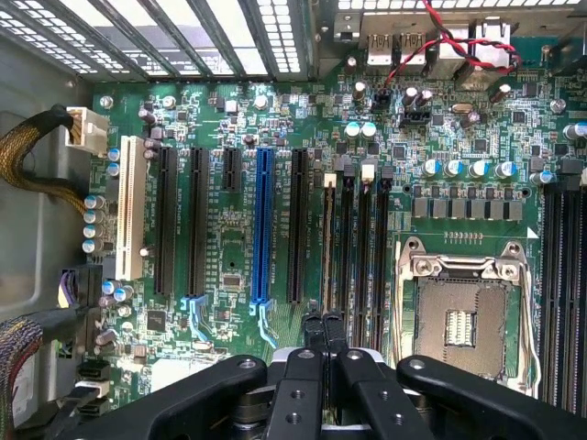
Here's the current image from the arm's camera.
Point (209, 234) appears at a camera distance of 0.223 m.
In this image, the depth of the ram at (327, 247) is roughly 0.213 m.
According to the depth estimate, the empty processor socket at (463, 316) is 0.206 m from the camera.
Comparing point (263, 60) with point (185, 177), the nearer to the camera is point (263, 60).
